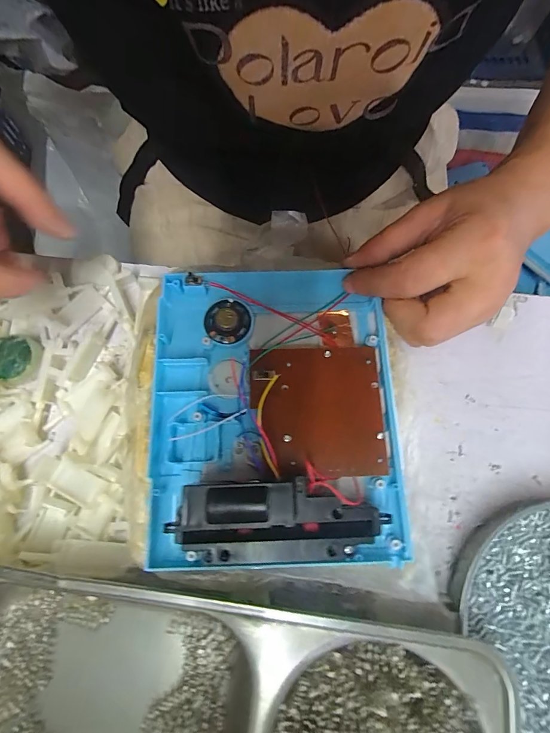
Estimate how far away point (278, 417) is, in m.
0.173
